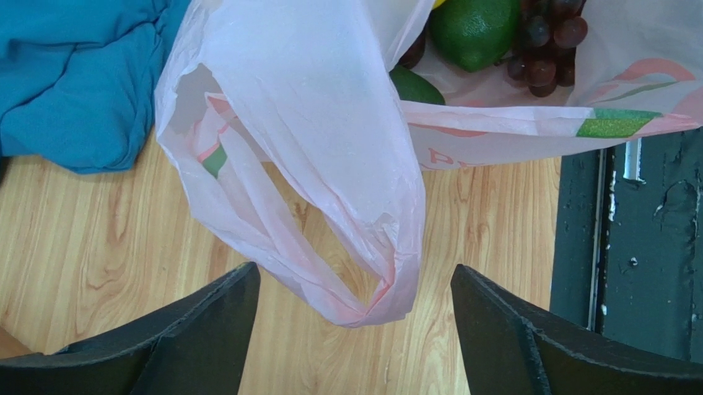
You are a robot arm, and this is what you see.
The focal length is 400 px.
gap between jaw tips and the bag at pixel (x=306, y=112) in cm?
6.1 cm

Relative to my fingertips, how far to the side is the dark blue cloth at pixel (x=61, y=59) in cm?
24.5 cm to the left

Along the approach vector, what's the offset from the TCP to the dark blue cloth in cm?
23.2 cm

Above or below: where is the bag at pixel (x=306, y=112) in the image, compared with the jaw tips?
above

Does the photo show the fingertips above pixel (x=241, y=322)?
yes

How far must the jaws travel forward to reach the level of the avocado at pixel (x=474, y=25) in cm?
21.6 cm

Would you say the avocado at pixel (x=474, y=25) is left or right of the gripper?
right

